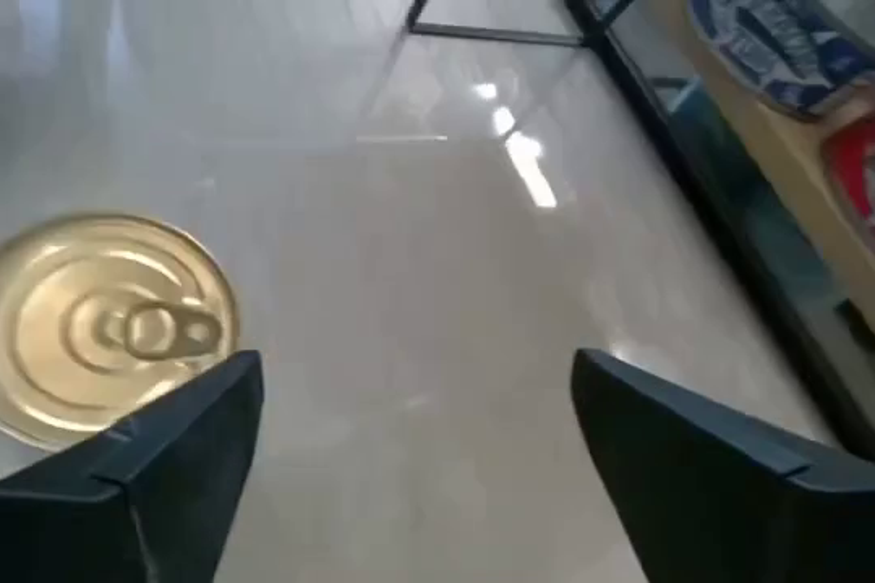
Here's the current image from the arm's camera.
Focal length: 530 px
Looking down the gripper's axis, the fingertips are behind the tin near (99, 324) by 2.6 in.
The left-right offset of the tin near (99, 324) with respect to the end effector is 4.2 in to the left.
